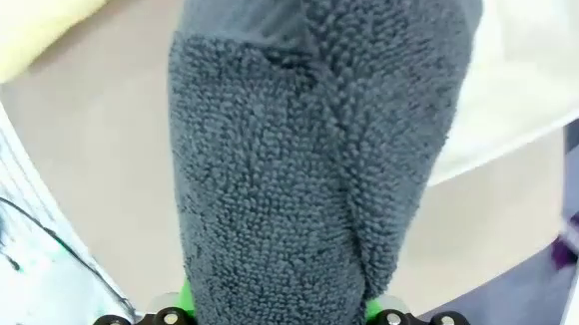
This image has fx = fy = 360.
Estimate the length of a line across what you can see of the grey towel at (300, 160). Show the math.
Actual span: about 6.3 cm
Edges: (169, 124), (421, 194)
Span in pixels = sqrt((421 - 169)^2 + (194 - 124)^2) = 262 px
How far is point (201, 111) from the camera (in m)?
0.075
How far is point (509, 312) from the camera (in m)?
1.579
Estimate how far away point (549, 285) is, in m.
1.537
